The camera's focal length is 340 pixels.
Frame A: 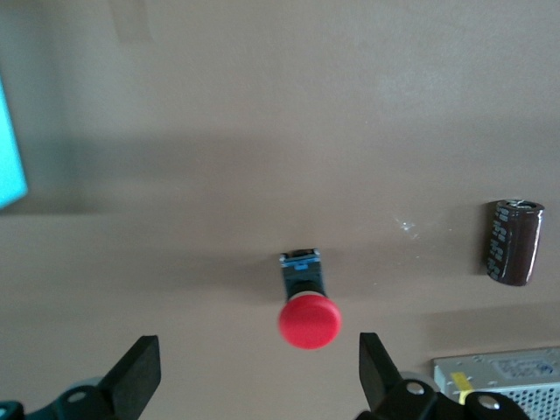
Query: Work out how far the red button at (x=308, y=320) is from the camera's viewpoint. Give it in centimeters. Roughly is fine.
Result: ~20 cm
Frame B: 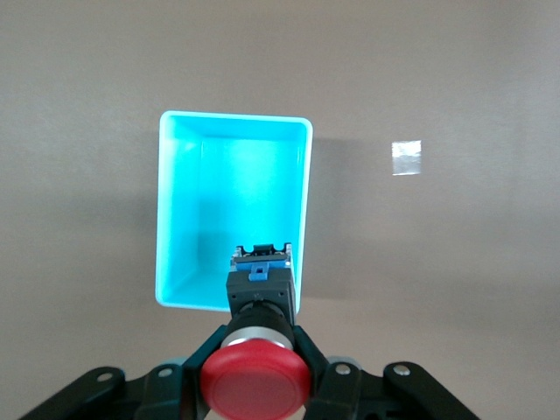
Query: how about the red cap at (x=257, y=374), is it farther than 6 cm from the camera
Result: Yes
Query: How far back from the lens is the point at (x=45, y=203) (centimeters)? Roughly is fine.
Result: ~33 cm
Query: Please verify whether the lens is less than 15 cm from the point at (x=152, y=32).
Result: No
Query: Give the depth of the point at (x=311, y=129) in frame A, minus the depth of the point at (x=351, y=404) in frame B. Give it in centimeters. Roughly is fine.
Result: 16 cm
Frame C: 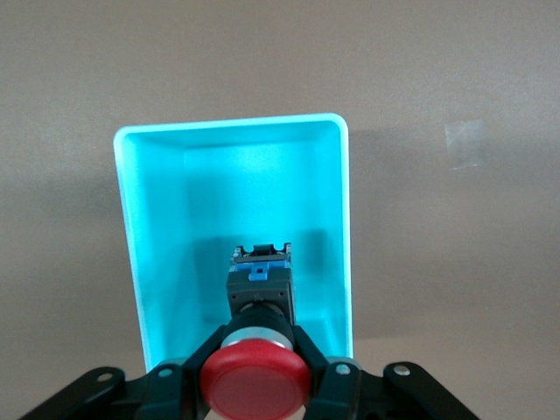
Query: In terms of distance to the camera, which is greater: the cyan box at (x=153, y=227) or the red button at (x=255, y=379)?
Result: The cyan box
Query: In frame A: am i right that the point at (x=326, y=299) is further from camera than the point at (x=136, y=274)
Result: No
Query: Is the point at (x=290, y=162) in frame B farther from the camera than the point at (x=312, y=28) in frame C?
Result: Yes
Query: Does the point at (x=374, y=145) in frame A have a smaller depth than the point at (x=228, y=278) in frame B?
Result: No
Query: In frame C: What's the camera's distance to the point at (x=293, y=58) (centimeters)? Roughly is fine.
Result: ~21 cm
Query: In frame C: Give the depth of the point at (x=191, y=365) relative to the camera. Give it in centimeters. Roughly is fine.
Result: ~12 cm
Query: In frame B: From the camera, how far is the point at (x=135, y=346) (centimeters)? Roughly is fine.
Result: ~34 cm
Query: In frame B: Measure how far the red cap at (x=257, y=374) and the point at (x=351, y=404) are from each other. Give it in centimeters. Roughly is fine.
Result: ~3 cm
